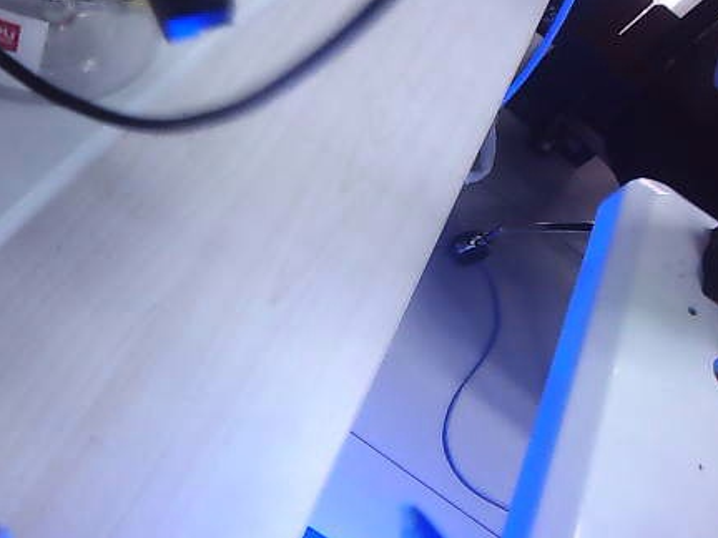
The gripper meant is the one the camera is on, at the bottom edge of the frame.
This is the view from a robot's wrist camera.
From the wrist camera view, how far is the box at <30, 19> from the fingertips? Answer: approx. 0.182 meters
